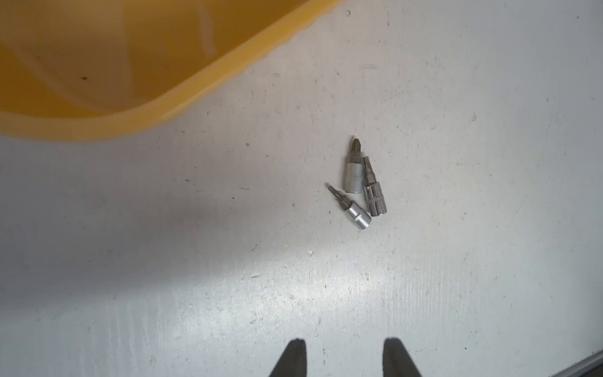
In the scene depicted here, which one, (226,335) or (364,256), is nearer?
(226,335)

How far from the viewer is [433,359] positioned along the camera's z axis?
220 mm

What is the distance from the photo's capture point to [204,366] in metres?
0.17

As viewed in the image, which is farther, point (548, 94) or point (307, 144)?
point (548, 94)

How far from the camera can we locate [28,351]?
13.9 centimetres

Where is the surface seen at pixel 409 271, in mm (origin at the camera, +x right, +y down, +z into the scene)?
(83, 59, 207)

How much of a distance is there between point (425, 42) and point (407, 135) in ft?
0.22

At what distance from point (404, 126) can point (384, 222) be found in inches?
2.69

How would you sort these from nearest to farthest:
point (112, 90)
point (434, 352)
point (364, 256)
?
point (112, 90)
point (364, 256)
point (434, 352)

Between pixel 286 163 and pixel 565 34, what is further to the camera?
pixel 565 34

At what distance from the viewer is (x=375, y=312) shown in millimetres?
200

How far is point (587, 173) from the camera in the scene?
276 mm

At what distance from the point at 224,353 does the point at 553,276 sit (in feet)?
1.05

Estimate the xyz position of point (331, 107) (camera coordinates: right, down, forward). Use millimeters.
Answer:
(21, -50, 179)

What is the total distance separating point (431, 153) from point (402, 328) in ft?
0.42

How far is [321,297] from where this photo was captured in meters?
0.18

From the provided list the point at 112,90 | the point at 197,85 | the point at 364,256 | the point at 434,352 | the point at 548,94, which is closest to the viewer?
the point at 197,85

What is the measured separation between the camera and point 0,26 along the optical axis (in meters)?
0.12

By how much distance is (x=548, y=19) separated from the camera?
24.3 centimetres

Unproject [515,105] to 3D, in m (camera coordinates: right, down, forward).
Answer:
(0.195, -0.071, 0.235)

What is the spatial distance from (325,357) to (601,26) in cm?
42.0

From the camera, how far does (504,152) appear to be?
0.767 feet

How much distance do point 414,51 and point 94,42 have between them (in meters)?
0.19
